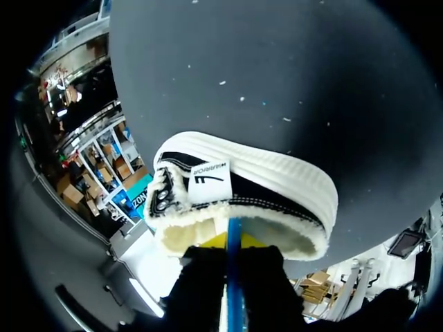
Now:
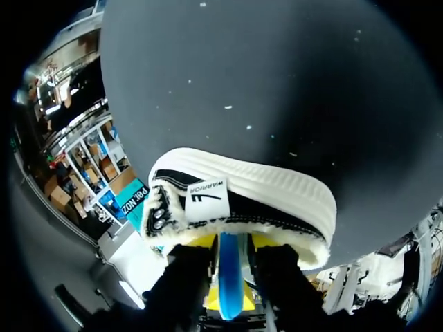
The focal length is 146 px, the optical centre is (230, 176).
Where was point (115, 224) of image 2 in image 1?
[128, 223]
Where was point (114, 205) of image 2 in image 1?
[127, 204]
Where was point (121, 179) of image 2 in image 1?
[134, 178]
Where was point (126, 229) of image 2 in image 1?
[139, 228]
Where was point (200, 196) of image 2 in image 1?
[203, 178]
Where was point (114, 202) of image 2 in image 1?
[127, 201]
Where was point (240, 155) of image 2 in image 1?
[245, 140]
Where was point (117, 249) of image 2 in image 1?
[129, 247]
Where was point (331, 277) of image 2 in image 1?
[342, 279]
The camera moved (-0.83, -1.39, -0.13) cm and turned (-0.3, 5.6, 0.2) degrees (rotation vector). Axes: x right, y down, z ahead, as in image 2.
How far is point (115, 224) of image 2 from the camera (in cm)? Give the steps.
Match in image 1: (128, 223)
Lens distortion: too large to triangulate
Depth by eye ≈ 332.9 cm
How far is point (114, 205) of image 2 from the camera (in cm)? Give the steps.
Match in image 1: (127, 204)
Lens distortion: too large to triangulate
Depth by eye ≈ 265.7 cm
